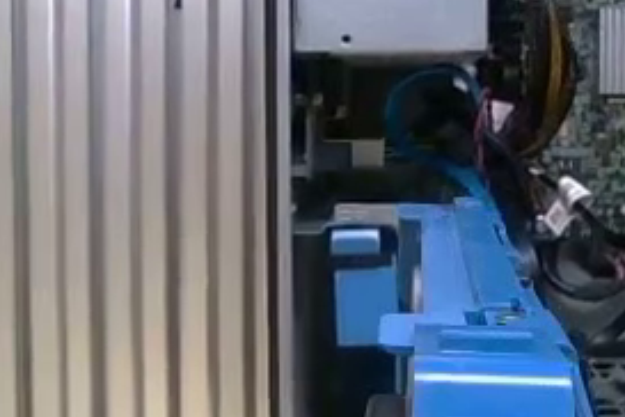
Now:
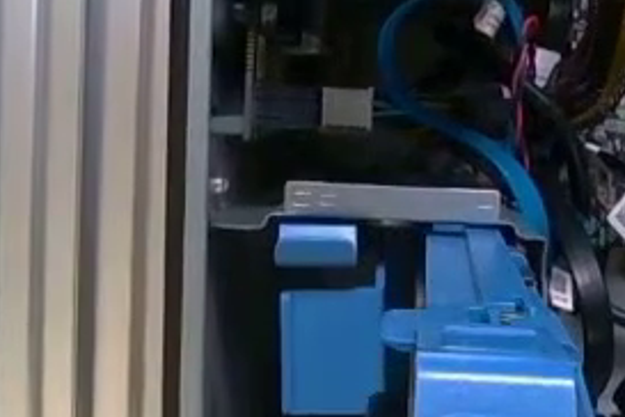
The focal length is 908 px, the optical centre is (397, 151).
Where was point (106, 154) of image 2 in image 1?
[186, 186]
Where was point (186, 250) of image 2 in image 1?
[279, 248]
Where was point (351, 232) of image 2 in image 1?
[376, 233]
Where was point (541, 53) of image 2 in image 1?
[497, 106]
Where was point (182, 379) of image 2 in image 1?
[279, 324]
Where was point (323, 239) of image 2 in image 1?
[359, 238]
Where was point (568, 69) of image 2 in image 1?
[517, 117]
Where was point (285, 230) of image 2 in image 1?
[335, 234]
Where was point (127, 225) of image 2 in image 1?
[203, 238]
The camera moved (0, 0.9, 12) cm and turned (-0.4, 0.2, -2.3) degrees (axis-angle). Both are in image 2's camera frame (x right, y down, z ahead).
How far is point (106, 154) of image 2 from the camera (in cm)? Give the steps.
In image 1: (186, 186)
Lens distortion: small
Corrected for the turn = (186, 186) rotated by (0.4, -0.2, 2.3) degrees = (182, 171)
Disparity in x = 182 - 106 = 76 px
Pixels from centre = 182 - 397 = -215 px
Depth = (focal length * move right - pixels from centre * move ahead) / disparity = (908 * 0 - (-215) * 12) / 76 = (0 - (-2580)) / 76 = 2580 / 76 = 33.9 cm
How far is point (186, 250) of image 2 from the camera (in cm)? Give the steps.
In image 1: (279, 248)
Lens distortion: small
Corrected for the turn = (279, 248) rotated by (0.4, -0.2, 2.3) degrees = (272, 237)
Disparity in x = 272 - 186 = 86 px
Pixels from centre = 272 - 397 = -125 px
Depth = (focal length * move right - pixels from centre * move ahead) / disparity = (908 * 0 - (-125) * 12) / 86 = (0 - (-1500)) / 86 = 1500 / 86 = 17.4 cm
